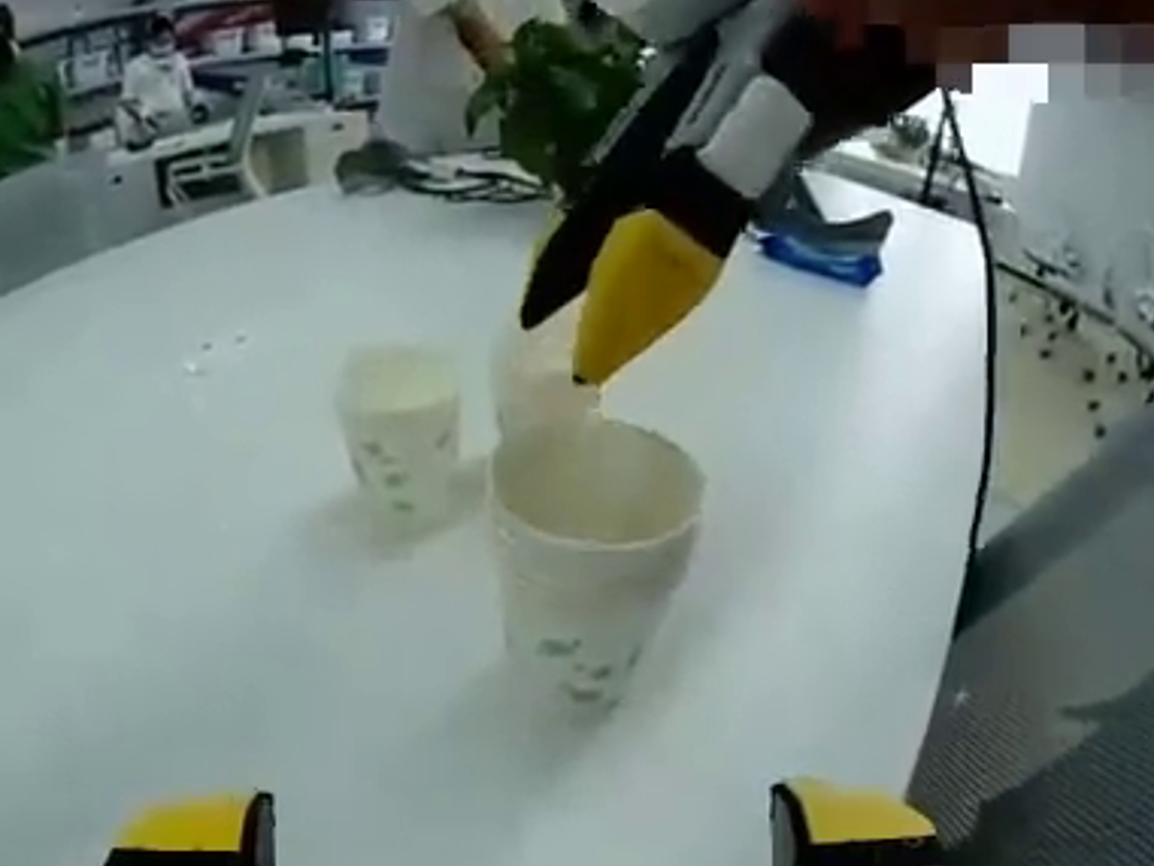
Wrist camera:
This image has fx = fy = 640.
Q1. please estimate depth for the potted plant at pixel x=564, y=83
Roughly is fine. Tell me briefly.
A1. Roughly 695 mm.

Q2. The length of the white paper cup at pixel x=395, y=392 is what? Roughly is fine. Tell me briefly.
A2. Maybe 95 mm.

Q3. With the gripper opened to 40 mm, will the white paper cup at pixel x=395, y=392 fit between the fingers? Return a boolean.
A3. false

Q4. what depth is the white paper cup at pixel x=395, y=392 at
Roughly is fine. Tell me briefly.
A4. About 338 mm from the camera.

